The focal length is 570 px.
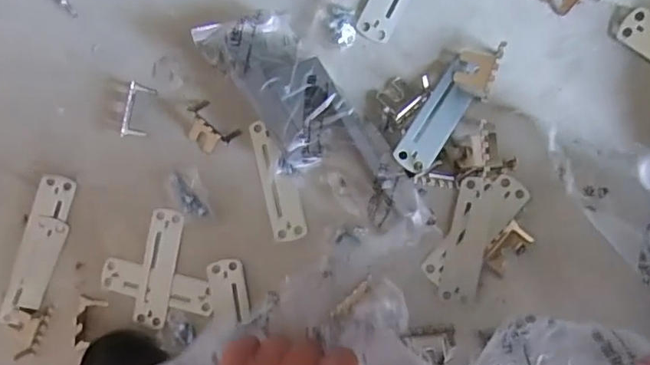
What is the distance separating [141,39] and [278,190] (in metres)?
0.164

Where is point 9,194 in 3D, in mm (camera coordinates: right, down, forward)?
(-260, 10, 469)

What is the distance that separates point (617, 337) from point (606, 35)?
8.32 inches

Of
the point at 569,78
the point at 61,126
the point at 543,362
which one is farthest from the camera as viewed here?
the point at 61,126

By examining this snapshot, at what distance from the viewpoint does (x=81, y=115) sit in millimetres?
461

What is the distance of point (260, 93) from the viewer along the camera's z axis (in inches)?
16.22

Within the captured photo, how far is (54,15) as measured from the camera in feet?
1.507

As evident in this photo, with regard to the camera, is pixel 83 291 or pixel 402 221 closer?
pixel 402 221

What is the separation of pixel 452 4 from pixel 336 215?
0.588ft

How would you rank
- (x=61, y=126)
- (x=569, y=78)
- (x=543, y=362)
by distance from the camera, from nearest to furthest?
(x=543, y=362)
(x=569, y=78)
(x=61, y=126)

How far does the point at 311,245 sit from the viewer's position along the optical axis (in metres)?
0.438

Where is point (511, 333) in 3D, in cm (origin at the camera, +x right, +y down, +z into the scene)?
(12.8, 10.3, 39.2)

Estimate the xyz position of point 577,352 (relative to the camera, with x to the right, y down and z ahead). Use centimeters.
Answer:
(17.2, 11.6, 39.0)

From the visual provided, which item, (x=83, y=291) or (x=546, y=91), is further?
(x=83, y=291)

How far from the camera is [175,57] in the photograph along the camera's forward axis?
0.452 m

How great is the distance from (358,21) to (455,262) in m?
0.195

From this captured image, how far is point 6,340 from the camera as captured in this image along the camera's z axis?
46.3cm

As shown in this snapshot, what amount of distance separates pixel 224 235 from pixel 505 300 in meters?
0.217

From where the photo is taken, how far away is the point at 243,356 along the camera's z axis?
1.244 ft

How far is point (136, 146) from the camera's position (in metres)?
0.453

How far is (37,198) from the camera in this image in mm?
458

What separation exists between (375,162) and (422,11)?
4.72 inches
